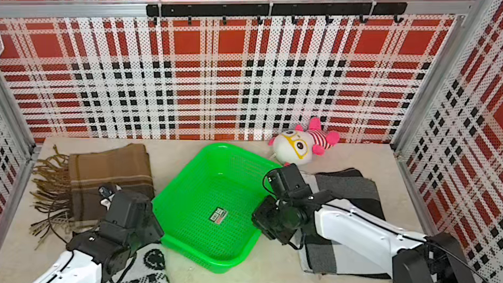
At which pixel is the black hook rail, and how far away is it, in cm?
(223, 10), 89.4 cm
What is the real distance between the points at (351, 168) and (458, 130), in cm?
27.7
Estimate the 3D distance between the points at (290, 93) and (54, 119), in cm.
72.3
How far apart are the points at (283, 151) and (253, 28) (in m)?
0.355
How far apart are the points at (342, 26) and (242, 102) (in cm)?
33.7
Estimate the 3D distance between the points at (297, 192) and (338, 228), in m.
0.138
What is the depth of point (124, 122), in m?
1.242
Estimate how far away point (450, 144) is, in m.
1.037
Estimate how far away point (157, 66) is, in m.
1.075
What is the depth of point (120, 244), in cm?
65.2
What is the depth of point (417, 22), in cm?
95.6
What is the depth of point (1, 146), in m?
1.144
